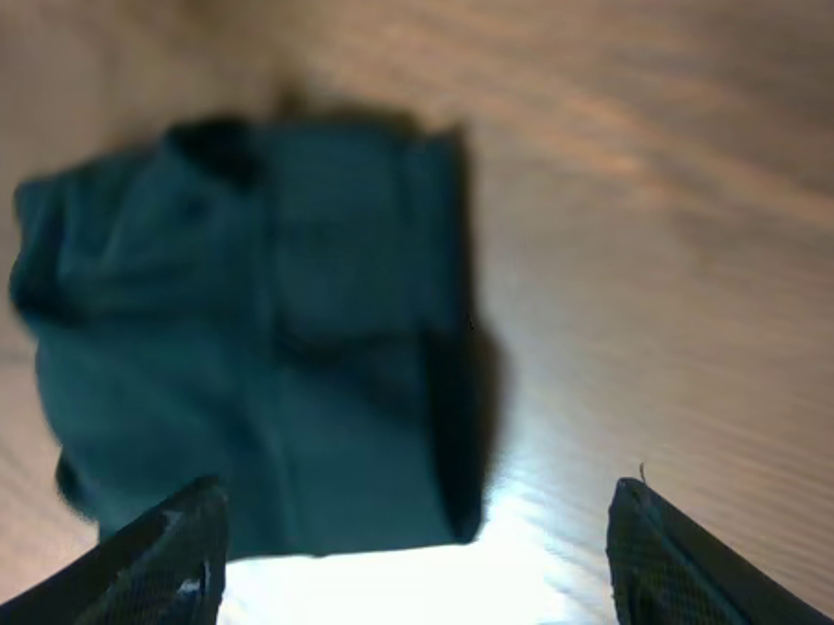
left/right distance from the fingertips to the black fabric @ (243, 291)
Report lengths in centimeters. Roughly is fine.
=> Looks like 8 cm left.
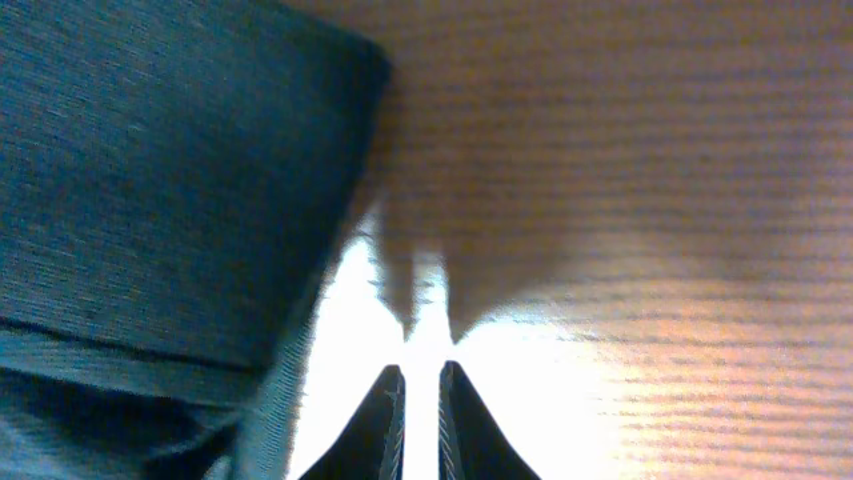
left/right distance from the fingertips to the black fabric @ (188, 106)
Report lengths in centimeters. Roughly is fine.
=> Looks like 5 cm left.
